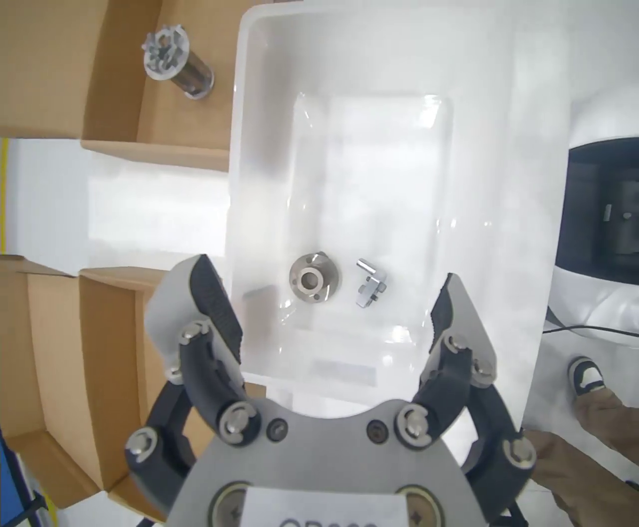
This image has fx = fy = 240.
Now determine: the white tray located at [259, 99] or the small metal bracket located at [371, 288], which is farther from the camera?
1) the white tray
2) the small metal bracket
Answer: 2
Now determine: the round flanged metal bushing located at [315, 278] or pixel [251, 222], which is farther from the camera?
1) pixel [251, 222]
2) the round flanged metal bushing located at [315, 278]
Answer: 2
